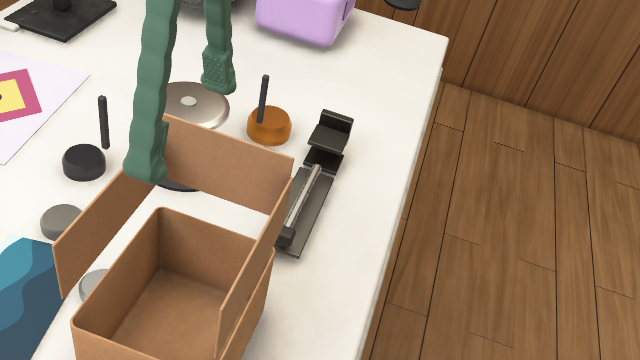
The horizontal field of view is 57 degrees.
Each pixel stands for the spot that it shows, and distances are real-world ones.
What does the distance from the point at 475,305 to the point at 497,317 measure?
0.236ft

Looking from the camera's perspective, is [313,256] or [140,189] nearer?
[140,189]

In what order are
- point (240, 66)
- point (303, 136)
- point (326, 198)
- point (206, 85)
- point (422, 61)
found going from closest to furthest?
1. point (206, 85)
2. point (326, 198)
3. point (303, 136)
4. point (240, 66)
5. point (422, 61)

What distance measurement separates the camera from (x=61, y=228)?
2.508 ft

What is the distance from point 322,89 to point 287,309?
0.521 meters

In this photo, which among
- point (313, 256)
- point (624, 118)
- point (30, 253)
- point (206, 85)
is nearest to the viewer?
point (206, 85)

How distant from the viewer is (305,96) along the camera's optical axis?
112.0 centimetres

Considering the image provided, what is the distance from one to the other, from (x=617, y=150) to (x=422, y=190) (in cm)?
104.7

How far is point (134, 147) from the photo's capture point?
13.75 inches

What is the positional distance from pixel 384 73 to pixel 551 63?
62.73 inches

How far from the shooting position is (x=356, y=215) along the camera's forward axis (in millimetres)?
909

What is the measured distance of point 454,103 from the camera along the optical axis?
262.3 cm

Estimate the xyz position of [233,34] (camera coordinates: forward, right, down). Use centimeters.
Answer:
(123.8, -18.2, -30.6)

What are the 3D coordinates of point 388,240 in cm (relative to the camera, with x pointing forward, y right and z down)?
(88.4, 10.3, 9.1)

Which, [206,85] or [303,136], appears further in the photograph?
[303,136]

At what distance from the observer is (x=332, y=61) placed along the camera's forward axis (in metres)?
1.232

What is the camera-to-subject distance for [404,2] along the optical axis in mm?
1465

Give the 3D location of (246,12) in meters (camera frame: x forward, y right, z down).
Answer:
(1.319, -0.165, -0.376)

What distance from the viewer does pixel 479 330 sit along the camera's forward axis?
5.672 feet

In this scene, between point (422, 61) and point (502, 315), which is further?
point (502, 315)

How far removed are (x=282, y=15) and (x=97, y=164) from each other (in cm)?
54.4

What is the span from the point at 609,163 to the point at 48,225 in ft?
7.719

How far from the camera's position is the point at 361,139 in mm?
1053
